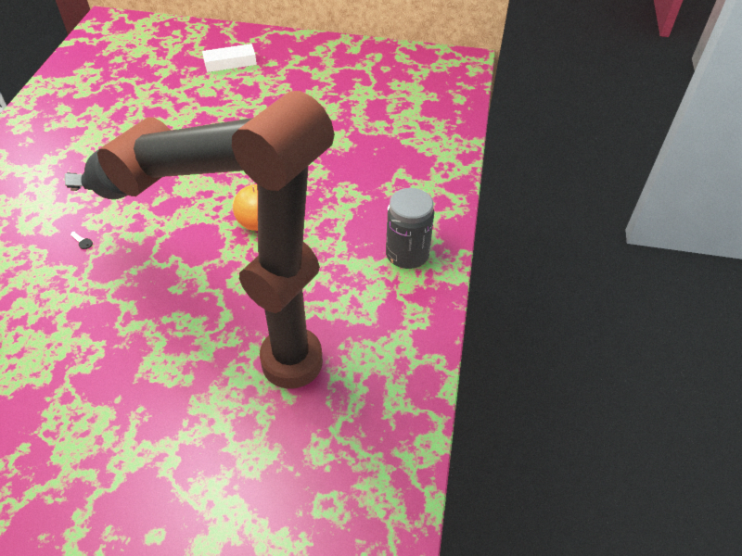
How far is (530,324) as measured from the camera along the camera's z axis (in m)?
2.033

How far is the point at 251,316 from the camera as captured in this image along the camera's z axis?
3.291ft

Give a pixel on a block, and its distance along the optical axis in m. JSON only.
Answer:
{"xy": [229, 57], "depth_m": 1.392}

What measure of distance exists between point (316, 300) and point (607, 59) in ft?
8.001

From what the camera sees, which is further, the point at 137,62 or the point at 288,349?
the point at 137,62

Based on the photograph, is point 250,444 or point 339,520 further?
point 250,444

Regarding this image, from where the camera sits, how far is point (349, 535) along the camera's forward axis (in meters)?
0.800

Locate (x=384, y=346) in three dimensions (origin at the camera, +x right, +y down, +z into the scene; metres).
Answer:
(0.019, 0.098, 0.973)

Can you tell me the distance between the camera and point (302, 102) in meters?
0.612

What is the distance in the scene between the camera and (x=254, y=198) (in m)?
1.066

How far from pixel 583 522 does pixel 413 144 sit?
1.033m

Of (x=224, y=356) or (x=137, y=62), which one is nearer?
(x=224, y=356)

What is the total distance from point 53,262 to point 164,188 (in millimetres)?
223

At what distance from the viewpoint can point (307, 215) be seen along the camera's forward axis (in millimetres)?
1139

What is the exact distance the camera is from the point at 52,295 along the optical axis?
1.023 metres

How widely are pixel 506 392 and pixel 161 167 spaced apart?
4.510 ft

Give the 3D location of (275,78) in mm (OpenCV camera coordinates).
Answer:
(-196, -412, 1392)

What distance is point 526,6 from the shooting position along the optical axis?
3.233m
